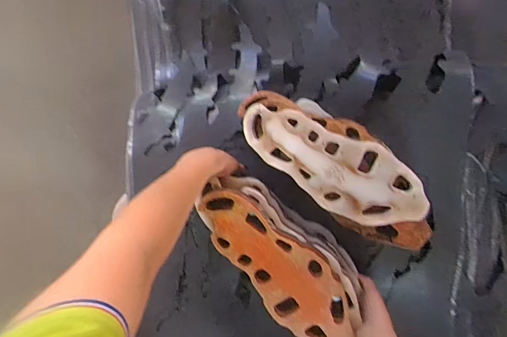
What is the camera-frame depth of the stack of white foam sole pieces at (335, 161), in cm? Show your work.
Edge pixels: (252, 95), (429, 240)
Physical size across the view ≈ 33.7 cm
Size in the image = sqrt((429 - 252)^2 + (240 - 95)^2) = 229 px
Focal length ≈ 360 px
Depth = focal length * physical size / size in the image = 360 * 33.7 / 229 = 53.0 cm
